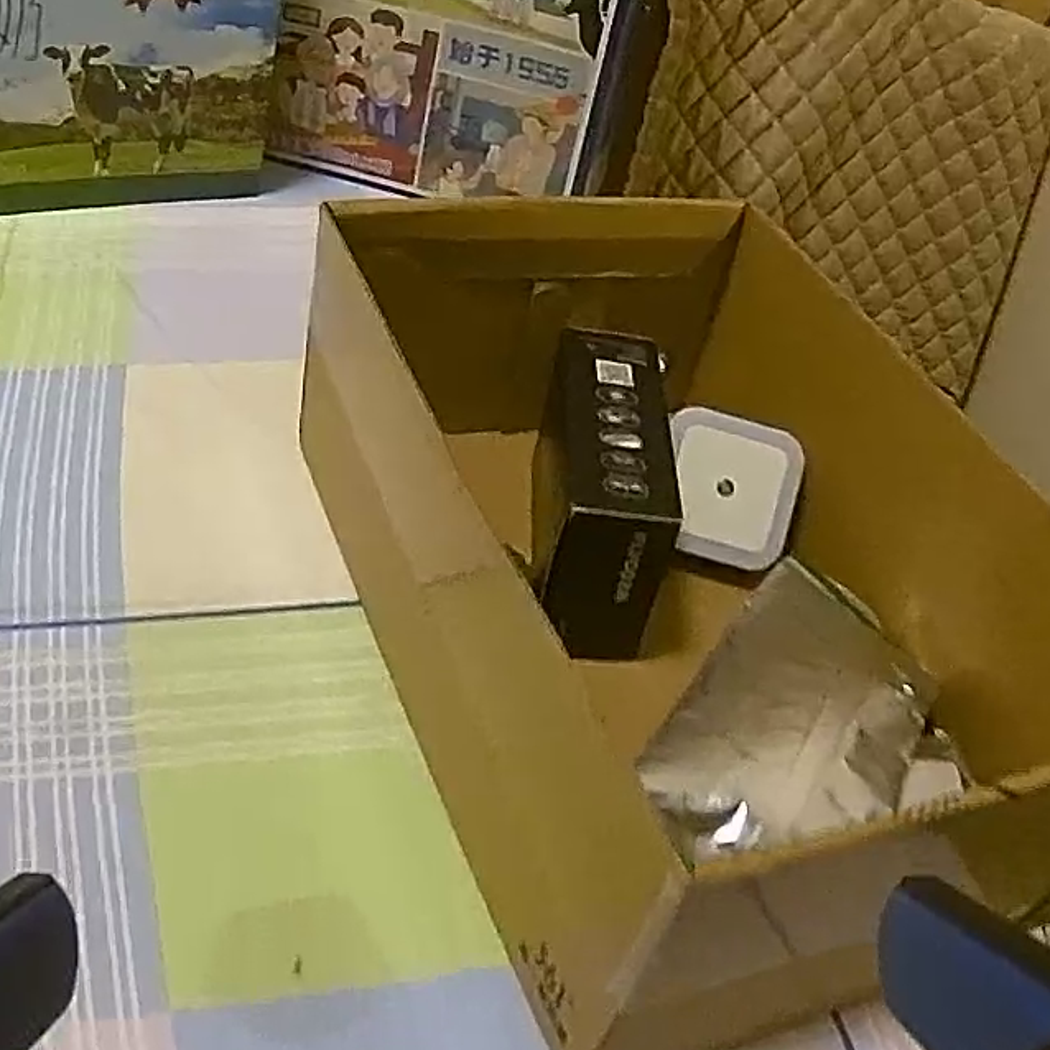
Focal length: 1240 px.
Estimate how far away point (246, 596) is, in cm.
50.1
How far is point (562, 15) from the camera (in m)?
0.666
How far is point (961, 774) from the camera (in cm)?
43.5
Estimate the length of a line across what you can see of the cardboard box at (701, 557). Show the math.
Actual size ~ 24.5 cm
Edge pixels: (397, 686), (983, 439)
Size in the image = sqrt((983 - 397)**2 + (686 - 439)**2) = 636 px
